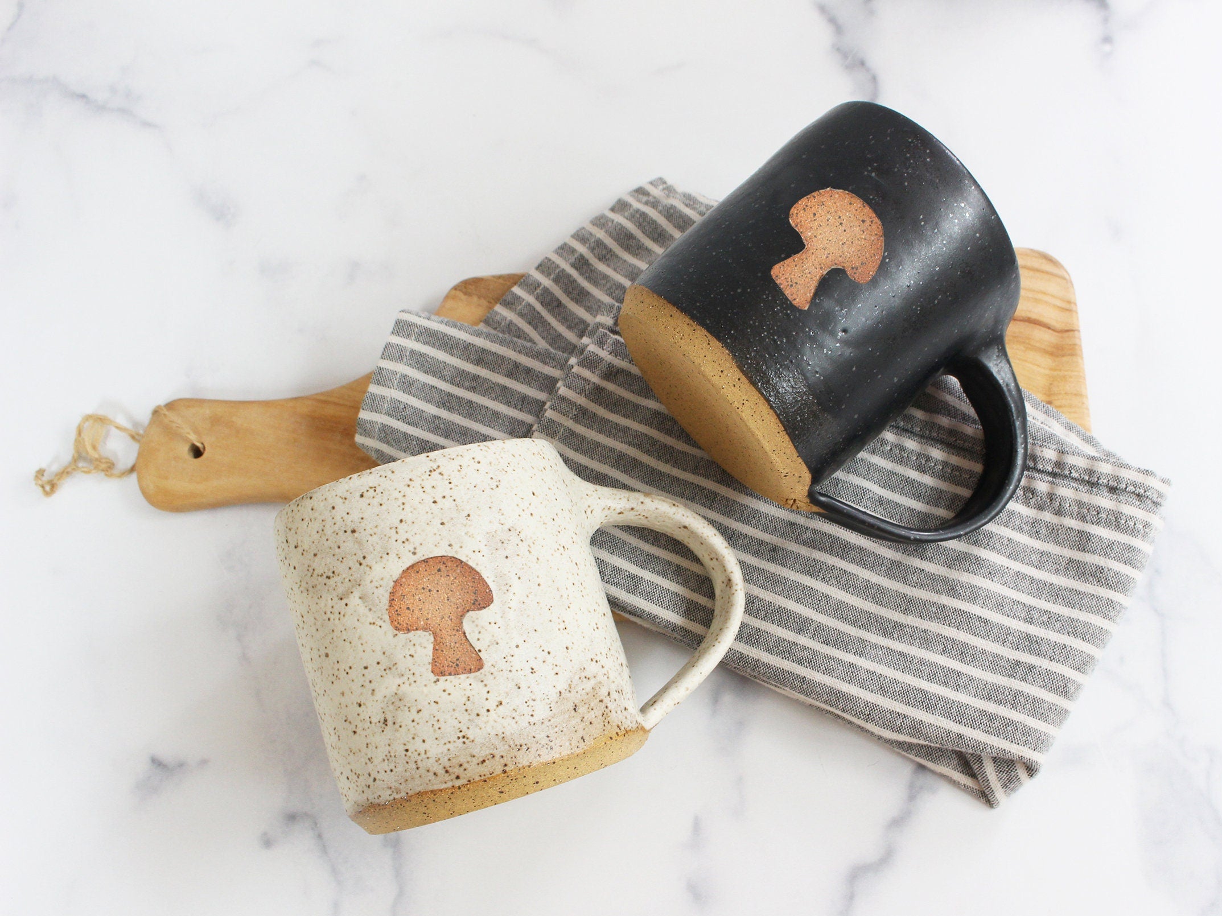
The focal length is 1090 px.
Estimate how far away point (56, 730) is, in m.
0.343
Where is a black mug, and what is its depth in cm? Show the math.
Pixel: (839, 313)
Edges: (716, 457), (962, 165)
Apparent span = √((962 - 716)² + (457 - 165)²) = 382 px
Physical span ≈ 9.5 cm
Depth = focal length · physical span / apparent span = 1090 · 9.5 / 382 = 27.1 cm
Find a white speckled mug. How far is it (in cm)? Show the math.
Pixel: (474, 625)
Edges: (305, 668), (737, 566)
Apparent span = √((737 - 305)² + (668 - 566)²) = 444 px
Physical span ≈ 10.6 cm
Depth = focal length · physical span / apparent span = 1090 · 10.6 / 444 = 26.0 cm
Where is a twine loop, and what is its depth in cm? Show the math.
Pixel: (95, 449)
Edges: (34, 474), (184, 422)
Apparent span = √((184 - 34)² + (474 - 422)²) = 159 px
Physical span ≈ 5.2 cm
Depth = focal length · physical span / apparent span = 1090 · 5.2 / 159 = 35.6 cm
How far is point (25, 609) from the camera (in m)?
0.349
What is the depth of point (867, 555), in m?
0.326
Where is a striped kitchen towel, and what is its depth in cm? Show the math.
Pixel: (809, 574)
Edges: (403, 315), (1091, 665)
Apparent span = √((1091 - 403)² + (665 - 315)²) = 772 px
Physical span ≈ 23.1 cm
Depth = focal length · physical span / apparent span = 1090 · 23.1 / 772 = 32.6 cm
